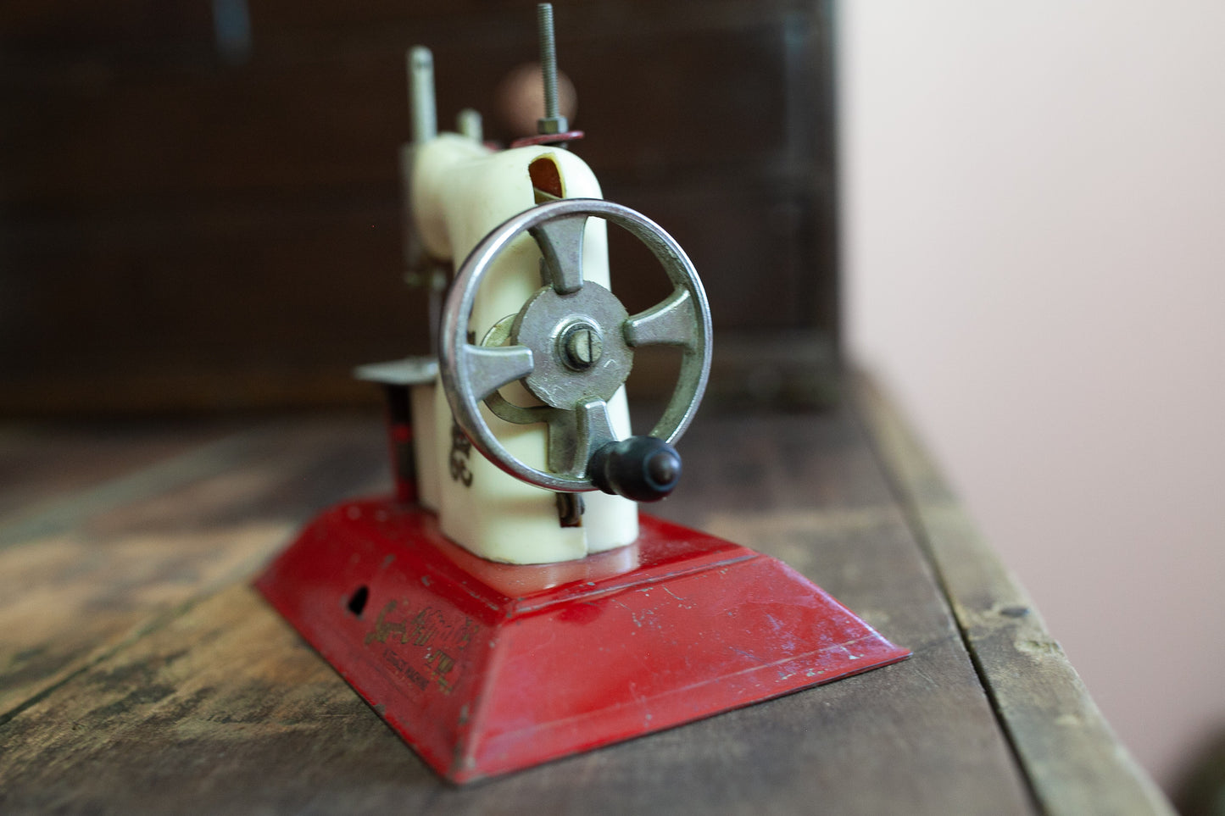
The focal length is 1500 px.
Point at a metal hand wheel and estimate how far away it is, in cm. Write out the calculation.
Location: (576, 356)
Edge pixels: (537, 208), (613, 491)
Size in pixels = sqrt((613 - 537)**2 + (491 - 208)**2) = 293 px
Real size ~ 6.1 cm
Depth = focal length * real size / size in pixels = 1500 * 6.1 / 293 = 31.2 cm
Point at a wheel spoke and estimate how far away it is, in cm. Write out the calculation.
Location: (562, 252)
Edge pixels: (559, 219), (566, 293)
Size in pixels = sqrt((566 - 559)**2 + (293 - 219)**2) = 74 px
Real size ~ 1.6 cm
Depth = focal length * real size / size in pixels = 1500 * 1.6 / 74 = 32.4 cm
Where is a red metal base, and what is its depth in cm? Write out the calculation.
Location: (555, 636)
Edge pixels: (266, 596), (908, 651)
Size in pixels = sqrt((908 - 266)**2 + (651 - 596)**2) = 644 px
Real size ~ 13.5 cm
Depth = focal length * real size / size in pixels = 1500 * 13.5 / 644 = 31.4 cm
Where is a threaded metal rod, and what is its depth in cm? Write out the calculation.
Location: (421, 95)
Edge pixels: (418, 46), (424, 141)
Size in pixels = sqrt((424 - 418)**2 + (141 - 46)**2) = 95 px
Real size ~ 2.5 cm
Depth = focal length * real size / size in pixels = 1500 * 2.5 / 95 = 39.5 cm
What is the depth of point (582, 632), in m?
0.305
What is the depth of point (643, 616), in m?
0.311
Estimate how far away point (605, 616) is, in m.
0.309
